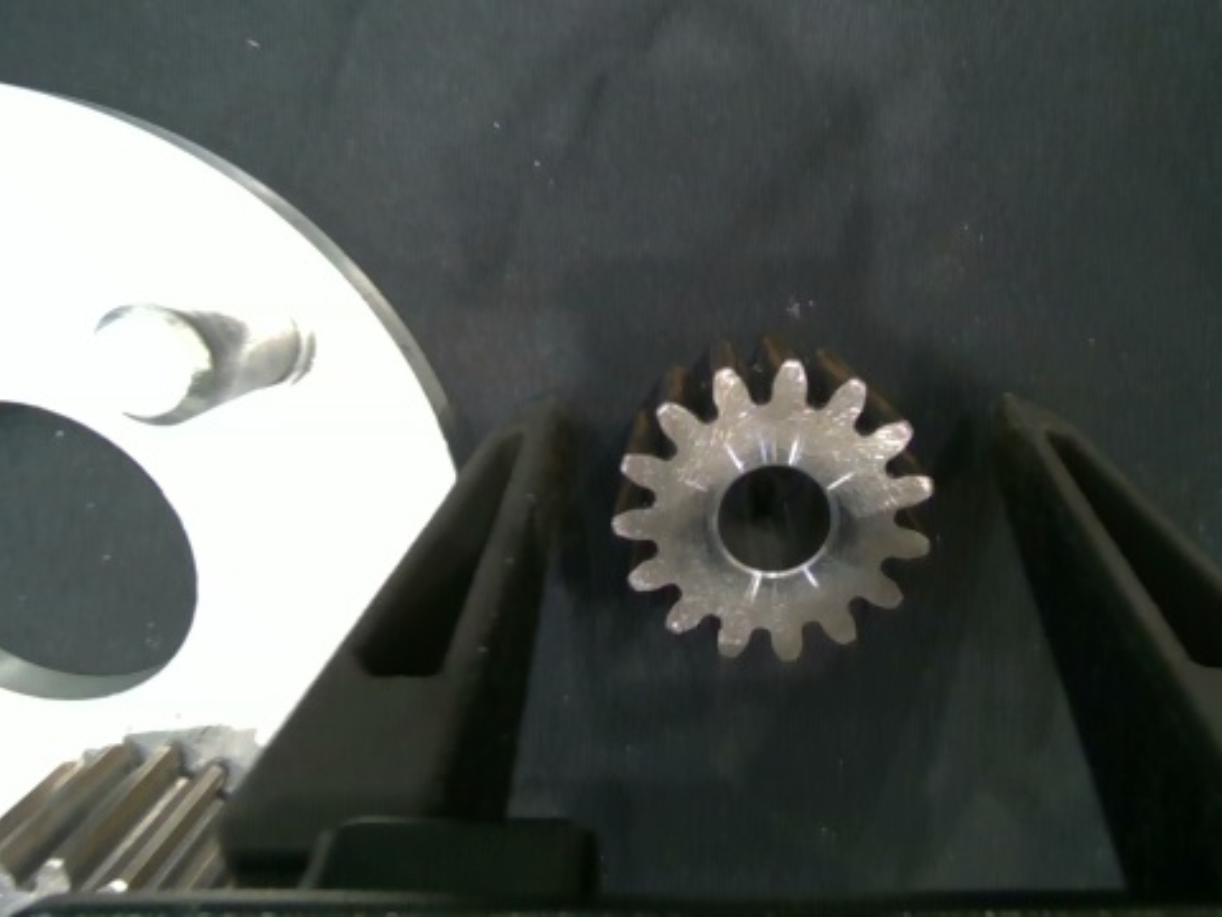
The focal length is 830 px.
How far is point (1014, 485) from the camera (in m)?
0.113
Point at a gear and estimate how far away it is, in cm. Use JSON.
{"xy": [782, 447], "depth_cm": 10.4}
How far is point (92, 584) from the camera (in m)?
0.136
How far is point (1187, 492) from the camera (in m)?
0.134
